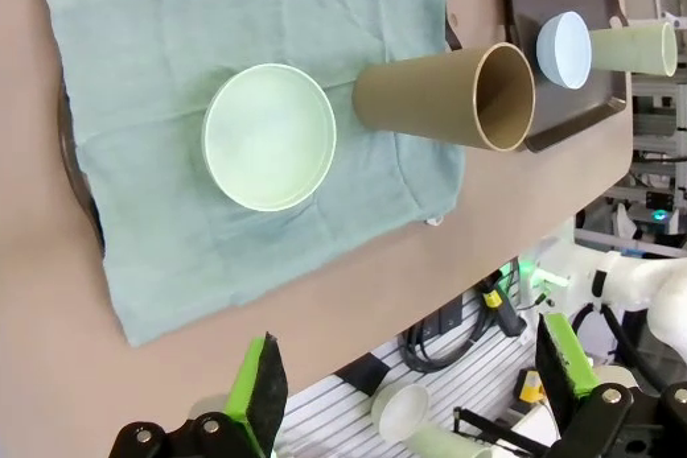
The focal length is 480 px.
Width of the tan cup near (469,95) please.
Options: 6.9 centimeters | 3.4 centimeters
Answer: 6.9 centimeters
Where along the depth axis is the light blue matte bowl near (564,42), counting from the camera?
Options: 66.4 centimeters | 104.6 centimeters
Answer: 66.4 centimeters
